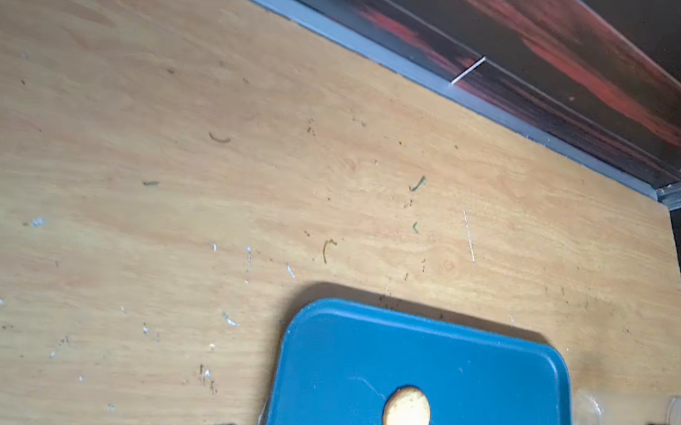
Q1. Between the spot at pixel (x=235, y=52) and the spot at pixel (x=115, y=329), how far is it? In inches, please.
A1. 8.0 inches

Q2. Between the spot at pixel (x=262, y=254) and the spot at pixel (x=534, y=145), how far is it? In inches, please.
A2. 14.8 inches

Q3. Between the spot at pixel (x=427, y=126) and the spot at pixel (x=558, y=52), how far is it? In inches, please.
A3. 5.9 inches

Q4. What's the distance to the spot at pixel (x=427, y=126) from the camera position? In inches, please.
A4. 16.8 inches

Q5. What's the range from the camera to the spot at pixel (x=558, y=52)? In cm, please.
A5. 38.4 centimeters

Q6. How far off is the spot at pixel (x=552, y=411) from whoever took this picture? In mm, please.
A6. 394 millimeters

